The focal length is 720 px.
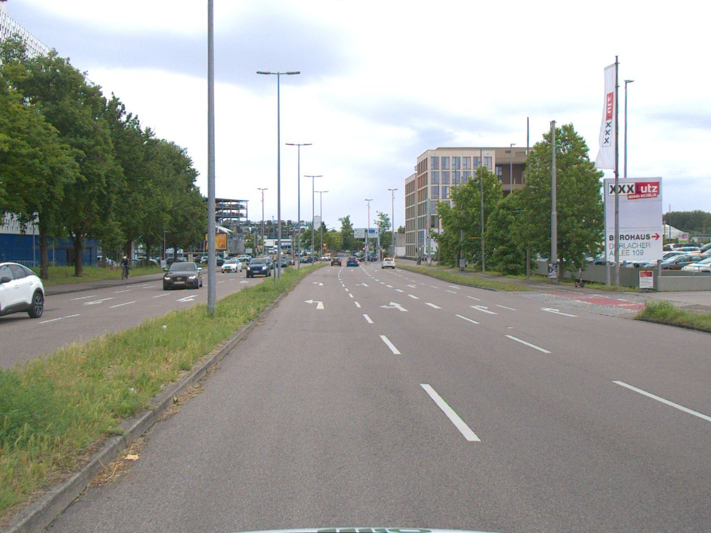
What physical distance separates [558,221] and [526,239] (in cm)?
392

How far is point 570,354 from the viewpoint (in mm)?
12807

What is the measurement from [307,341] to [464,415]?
678cm

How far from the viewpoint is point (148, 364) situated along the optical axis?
27.9 feet

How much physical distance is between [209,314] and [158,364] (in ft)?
26.3

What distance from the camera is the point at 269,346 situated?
1285cm

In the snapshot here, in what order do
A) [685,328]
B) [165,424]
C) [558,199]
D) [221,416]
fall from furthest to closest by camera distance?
[558,199], [685,328], [221,416], [165,424]

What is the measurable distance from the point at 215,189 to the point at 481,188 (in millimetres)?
55418

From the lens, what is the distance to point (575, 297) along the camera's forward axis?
33.1 meters

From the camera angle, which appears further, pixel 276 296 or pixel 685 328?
pixel 276 296

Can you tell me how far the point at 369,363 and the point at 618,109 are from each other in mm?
30037

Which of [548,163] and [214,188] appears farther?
[548,163]

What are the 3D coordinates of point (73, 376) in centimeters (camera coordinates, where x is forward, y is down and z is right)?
(787, 116, -312)

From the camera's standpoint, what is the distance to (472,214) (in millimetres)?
72078

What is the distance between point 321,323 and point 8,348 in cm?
783

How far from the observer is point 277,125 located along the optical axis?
43043mm

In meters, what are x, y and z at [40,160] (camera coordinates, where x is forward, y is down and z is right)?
(39.90, -5.68, -17.73)

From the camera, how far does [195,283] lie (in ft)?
124

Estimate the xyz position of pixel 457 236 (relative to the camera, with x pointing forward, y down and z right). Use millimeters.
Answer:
(75058, -3015, 10617)

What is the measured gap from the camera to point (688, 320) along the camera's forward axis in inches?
770

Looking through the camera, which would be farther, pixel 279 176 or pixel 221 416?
pixel 279 176

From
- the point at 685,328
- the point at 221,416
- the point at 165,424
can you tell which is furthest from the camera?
the point at 685,328

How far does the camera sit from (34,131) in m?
42.3
